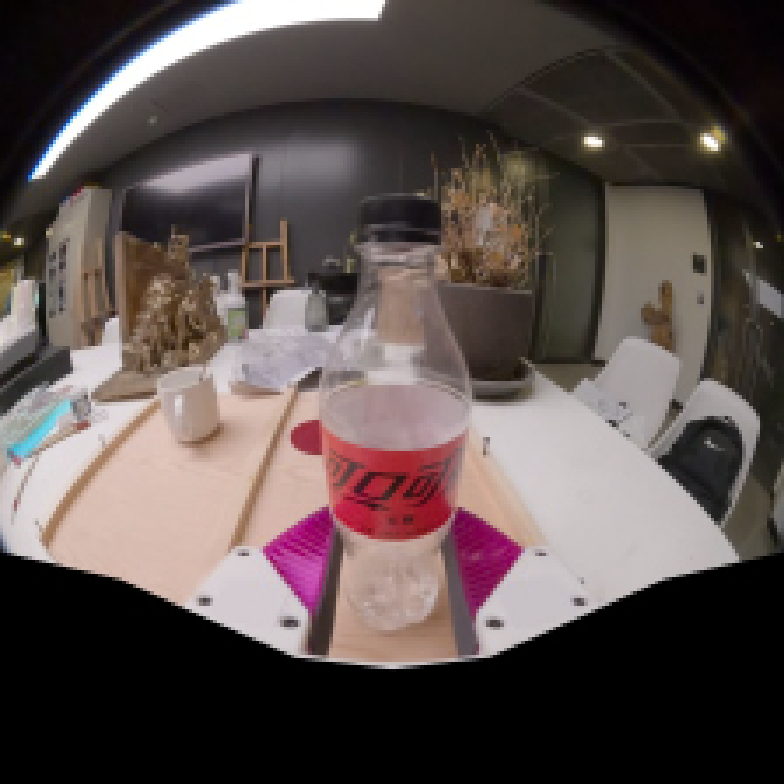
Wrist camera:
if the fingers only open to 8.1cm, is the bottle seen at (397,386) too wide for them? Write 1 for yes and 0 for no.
0
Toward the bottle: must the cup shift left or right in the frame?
right
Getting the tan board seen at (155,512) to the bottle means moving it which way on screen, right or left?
right
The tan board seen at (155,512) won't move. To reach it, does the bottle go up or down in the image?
down
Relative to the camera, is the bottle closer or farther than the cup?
closer
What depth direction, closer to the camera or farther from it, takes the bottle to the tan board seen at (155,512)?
farther
